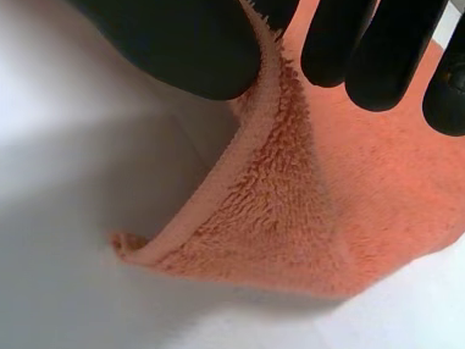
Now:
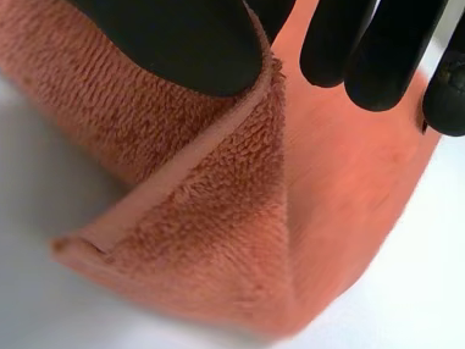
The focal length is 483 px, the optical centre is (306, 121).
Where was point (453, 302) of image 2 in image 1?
out of view
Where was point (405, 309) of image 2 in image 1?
out of view
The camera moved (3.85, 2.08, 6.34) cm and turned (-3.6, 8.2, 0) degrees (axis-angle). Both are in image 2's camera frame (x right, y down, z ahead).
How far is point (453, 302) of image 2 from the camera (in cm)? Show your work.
In image 1: out of view, so can't triangulate
Depth by eye ~ 28.3 cm
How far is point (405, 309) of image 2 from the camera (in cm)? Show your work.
In image 1: out of view, so can't triangulate
Depth by eye ~ 24.5 cm
